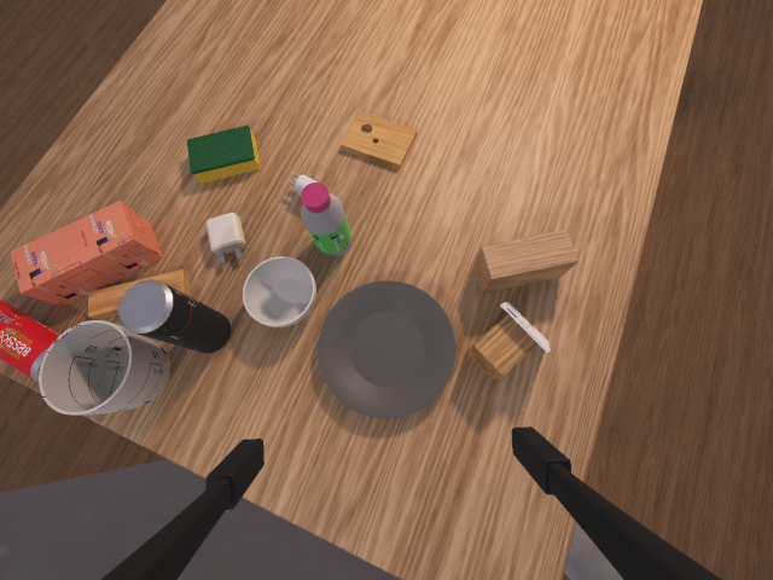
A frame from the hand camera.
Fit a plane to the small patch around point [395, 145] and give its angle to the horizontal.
0°.
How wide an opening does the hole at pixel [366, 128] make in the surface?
17 millimetres.
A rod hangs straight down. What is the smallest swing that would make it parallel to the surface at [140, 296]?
90°.
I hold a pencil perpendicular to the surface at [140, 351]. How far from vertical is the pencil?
88°.
